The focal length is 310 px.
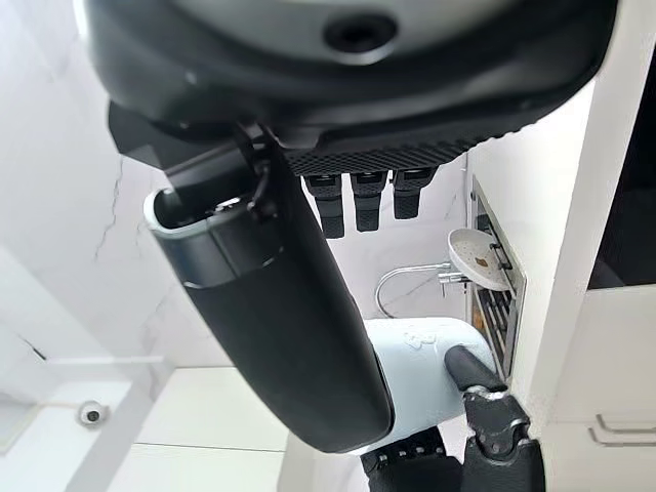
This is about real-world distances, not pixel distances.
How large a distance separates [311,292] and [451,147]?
46 mm

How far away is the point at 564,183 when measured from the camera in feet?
0.97

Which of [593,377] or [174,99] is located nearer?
[174,99]

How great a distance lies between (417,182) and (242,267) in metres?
0.10

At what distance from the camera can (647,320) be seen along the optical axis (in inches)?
15.75

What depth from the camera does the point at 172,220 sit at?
0.06 metres

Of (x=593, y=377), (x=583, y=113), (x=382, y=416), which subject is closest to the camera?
(x=382, y=416)

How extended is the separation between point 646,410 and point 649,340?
0.21 metres

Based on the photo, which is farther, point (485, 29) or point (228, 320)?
point (228, 320)

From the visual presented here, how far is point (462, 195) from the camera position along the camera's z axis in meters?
0.83

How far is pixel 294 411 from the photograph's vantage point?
82 mm

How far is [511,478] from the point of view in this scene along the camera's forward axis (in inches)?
6.09

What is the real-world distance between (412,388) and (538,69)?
0.18 m

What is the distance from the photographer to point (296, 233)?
0.07 meters

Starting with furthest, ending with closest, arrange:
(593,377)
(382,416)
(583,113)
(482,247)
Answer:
1. (482,247)
2. (593,377)
3. (583,113)
4. (382,416)

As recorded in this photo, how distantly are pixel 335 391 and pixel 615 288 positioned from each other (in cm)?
46.0

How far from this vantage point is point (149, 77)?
0.04 meters

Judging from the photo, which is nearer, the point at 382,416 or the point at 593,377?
the point at 382,416

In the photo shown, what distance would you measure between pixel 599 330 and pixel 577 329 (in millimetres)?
28

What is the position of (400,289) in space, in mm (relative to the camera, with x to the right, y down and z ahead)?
(262, 123, 1099)

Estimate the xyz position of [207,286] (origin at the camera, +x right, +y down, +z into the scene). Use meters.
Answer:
(-0.025, 0.007, 0.064)

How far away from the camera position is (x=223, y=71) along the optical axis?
44mm

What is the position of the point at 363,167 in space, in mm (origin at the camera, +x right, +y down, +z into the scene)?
(11, -27, 94)
